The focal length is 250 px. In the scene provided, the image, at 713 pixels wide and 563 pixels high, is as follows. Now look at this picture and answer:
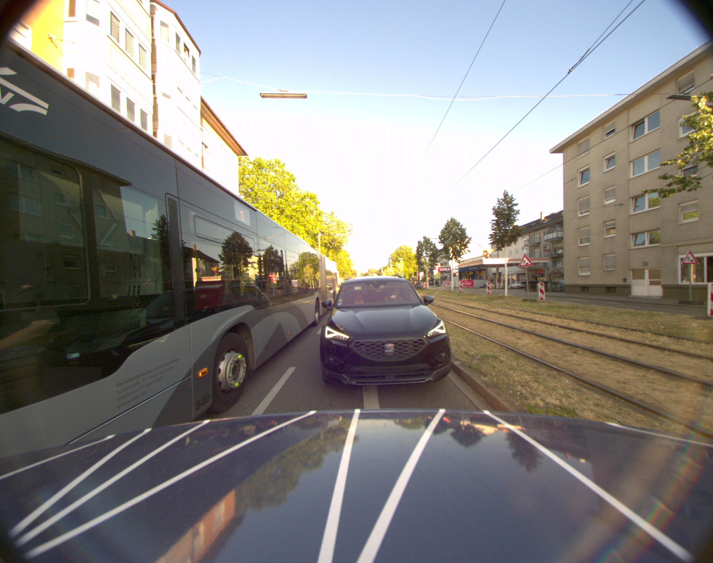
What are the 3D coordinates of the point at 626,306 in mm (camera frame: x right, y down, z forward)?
(15679, 1274, 14632)

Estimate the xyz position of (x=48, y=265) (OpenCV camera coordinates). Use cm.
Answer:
(-171, -10, 138)

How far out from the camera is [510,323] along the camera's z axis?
9124 millimetres

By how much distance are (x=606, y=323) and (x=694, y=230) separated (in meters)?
14.4

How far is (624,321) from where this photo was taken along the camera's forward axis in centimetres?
882

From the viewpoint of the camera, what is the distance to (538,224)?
2056 inches

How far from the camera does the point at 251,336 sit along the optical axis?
12.2ft

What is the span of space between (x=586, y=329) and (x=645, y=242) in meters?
17.3

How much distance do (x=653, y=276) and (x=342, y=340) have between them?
25.5m

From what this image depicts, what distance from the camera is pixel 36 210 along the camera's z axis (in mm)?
1311

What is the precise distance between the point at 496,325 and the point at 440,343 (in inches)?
266

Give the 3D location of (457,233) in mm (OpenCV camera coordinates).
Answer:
(10463, -5342, 26224)

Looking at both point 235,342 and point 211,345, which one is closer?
point 211,345

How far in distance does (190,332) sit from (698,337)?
11.1m

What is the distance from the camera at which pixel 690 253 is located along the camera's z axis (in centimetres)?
1546

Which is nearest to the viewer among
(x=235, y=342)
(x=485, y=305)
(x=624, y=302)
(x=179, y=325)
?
(x=179, y=325)

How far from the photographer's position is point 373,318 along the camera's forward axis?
400cm

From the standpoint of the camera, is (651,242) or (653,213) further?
(651,242)

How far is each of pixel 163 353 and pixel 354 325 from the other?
2.24 meters

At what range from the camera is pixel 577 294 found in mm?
23373

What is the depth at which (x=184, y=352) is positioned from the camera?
232cm

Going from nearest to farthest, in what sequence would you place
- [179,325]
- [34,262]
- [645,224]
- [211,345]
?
[34,262] < [179,325] < [211,345] < [645,224]
